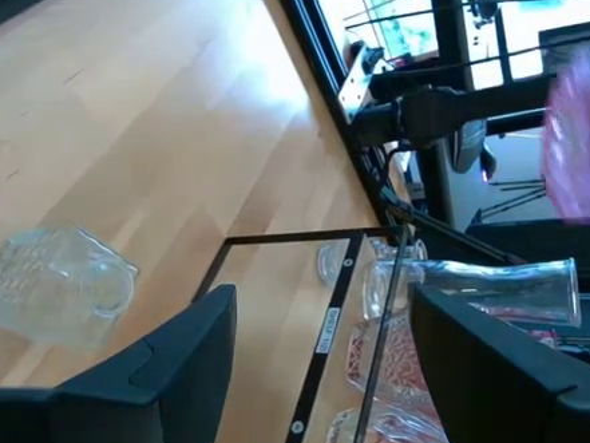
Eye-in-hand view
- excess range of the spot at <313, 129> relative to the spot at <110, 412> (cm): 56.8
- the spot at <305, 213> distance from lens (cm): 57.2
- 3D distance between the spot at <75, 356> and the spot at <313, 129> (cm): 43.0
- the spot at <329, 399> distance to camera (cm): 27.6
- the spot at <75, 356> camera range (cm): 28.6
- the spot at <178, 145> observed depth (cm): 38.6
